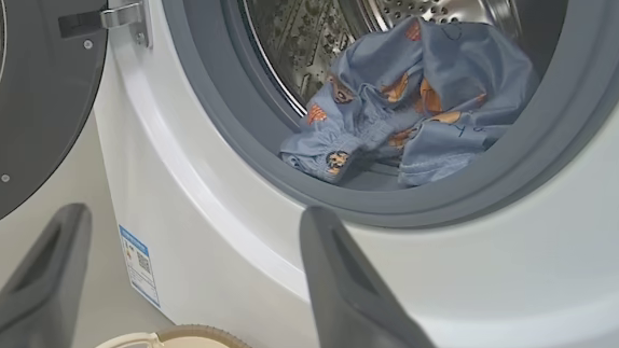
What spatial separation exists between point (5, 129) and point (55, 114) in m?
0.048

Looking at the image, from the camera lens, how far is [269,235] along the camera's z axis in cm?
49.4

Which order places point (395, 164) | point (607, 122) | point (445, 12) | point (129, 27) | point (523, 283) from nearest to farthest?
point (607, 122) → point (523, 283) → point (395, 164) → point (129, 27) → point (445, 12)

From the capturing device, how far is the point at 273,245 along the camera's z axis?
495 mm

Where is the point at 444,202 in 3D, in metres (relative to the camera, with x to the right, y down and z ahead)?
(0.082, 0.018, 0.362)

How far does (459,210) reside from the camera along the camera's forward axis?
1.173 feet

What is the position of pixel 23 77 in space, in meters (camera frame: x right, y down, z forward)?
(-0.255, -0.089, 0.433)

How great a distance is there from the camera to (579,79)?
0.284m

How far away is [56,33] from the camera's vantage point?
0.436 metres

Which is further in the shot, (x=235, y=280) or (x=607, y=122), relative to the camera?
(x=235, y=280)

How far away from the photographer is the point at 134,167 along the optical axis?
1.888 ft

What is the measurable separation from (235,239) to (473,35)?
26.8cm

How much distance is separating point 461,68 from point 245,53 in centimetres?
18.9

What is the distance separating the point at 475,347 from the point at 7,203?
42.4cm

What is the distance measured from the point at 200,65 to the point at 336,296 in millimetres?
404

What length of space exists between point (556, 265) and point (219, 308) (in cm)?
35.0

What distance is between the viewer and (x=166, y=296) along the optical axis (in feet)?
2.190

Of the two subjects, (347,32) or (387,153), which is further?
(347,32)

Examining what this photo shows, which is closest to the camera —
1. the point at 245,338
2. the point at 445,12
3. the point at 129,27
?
the point at 129,27

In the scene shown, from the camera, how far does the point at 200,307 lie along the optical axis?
0.611 metres

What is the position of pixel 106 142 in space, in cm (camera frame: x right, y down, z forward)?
(-24.0, -3.8, 59.5)

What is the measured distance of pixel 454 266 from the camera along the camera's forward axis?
1.252ft

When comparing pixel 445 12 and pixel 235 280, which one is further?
pixel 445 12
